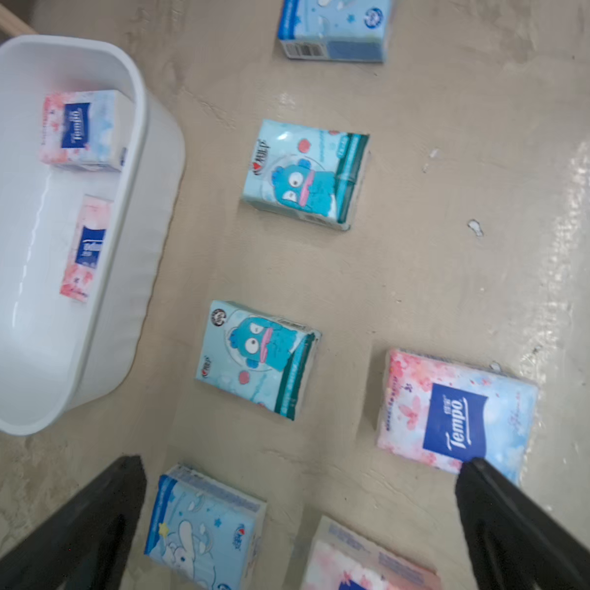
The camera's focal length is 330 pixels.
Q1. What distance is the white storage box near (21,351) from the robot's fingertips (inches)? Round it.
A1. 12 inches

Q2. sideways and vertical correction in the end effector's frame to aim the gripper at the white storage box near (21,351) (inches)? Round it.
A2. 9 inches to the left and 3 inches down

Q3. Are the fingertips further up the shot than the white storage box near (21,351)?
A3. no

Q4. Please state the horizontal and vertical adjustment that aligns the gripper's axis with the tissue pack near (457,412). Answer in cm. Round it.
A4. 8 centimeters to the right and 4 centimeters down

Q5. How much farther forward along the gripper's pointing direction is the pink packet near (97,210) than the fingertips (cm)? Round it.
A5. 17 centimeters

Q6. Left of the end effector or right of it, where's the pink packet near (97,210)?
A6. left

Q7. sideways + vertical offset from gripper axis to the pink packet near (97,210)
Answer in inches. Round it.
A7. 6 inches to the left and 1 inch up

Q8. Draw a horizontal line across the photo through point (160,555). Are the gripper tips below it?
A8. no

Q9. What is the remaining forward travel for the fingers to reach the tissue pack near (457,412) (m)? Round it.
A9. 0.06 meters

